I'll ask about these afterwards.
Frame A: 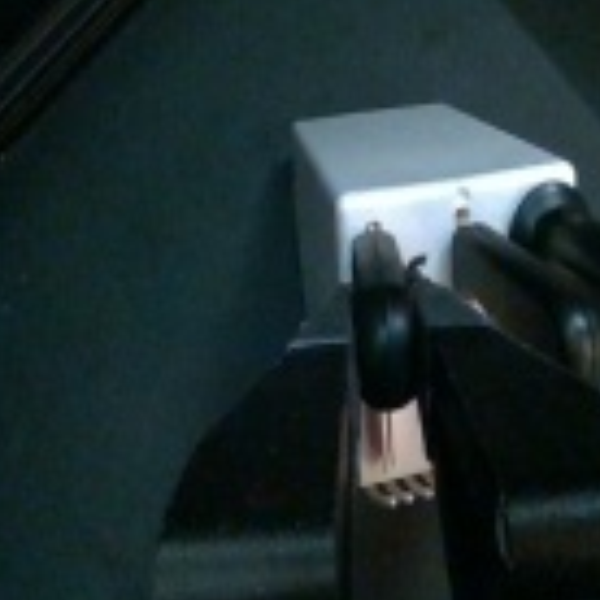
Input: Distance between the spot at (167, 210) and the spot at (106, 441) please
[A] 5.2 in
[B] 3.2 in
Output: B
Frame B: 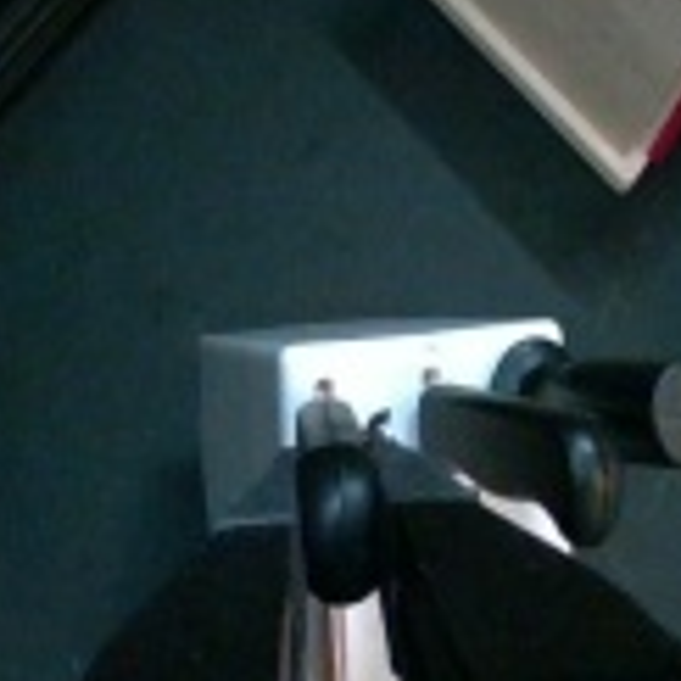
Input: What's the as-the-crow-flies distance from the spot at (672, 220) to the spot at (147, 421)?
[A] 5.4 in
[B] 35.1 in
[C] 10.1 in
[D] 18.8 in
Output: C
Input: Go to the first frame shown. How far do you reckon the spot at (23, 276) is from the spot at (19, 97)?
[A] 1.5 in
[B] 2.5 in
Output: B
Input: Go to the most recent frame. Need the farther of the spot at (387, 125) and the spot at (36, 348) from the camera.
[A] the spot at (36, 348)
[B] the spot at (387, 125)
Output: B
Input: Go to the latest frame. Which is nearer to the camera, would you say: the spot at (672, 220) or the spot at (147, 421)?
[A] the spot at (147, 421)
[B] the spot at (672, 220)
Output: A
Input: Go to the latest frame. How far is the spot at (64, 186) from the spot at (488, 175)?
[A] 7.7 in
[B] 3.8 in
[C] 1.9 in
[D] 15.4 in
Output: A
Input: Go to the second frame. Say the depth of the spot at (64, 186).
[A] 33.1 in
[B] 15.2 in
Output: B
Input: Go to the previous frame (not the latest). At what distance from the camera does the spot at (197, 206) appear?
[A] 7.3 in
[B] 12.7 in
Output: B
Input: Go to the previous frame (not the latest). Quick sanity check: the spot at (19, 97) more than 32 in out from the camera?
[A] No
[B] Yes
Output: A
